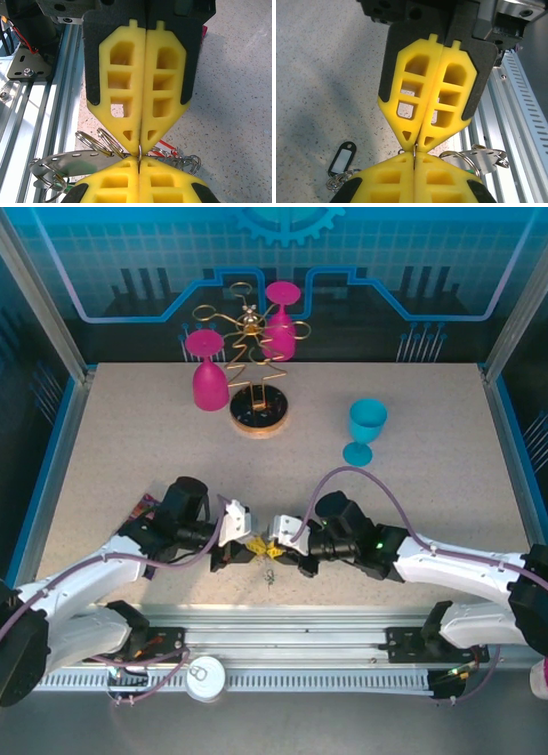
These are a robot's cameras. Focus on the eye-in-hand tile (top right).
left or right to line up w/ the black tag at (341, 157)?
left
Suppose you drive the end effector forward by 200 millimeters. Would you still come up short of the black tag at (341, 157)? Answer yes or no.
No.
